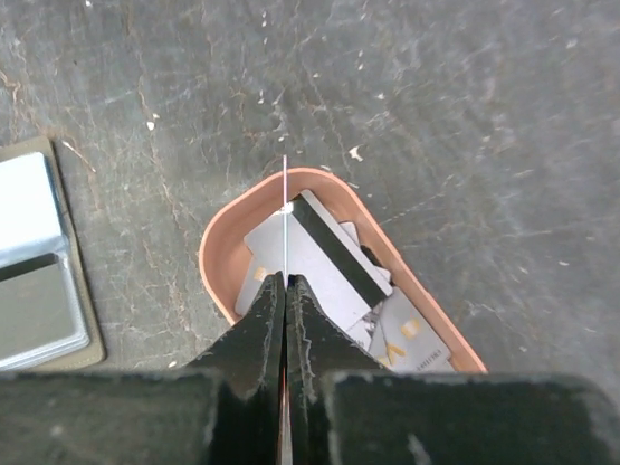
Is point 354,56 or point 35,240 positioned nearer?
point 35,240

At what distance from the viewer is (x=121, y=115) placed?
33.3cm

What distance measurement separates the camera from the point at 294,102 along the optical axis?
338mm

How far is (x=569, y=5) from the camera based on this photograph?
35.9cm

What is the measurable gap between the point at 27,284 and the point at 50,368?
0.055 meters

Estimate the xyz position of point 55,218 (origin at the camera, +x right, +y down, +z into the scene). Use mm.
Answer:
(-166, -9, 306)

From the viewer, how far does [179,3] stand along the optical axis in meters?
0.350

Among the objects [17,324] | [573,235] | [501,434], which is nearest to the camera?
[501,434]

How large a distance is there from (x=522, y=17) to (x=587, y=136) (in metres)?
0.100

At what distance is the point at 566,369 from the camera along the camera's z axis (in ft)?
1.017

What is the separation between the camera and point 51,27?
1.129 feet

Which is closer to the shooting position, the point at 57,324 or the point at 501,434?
the point at 501,434

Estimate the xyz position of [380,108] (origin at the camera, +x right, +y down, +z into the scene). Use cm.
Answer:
(4.9, -8.6, 33.9)

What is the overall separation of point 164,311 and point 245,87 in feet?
0.537

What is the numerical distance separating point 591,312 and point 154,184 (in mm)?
299

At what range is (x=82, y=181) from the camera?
1.061ft

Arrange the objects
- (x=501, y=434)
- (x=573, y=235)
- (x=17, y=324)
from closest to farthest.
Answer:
(x=501, y=434) → (x=17, y=324) → (x=573, y=235)

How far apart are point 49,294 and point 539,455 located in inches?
12.61

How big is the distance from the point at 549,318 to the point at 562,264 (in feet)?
0.121

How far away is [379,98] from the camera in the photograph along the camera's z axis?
34.1 cm

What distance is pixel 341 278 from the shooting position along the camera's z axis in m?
0.302

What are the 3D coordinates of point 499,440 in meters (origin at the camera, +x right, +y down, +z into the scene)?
(0.012, 0.013, 0.031)

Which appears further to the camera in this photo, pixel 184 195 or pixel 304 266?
pixel 184 195
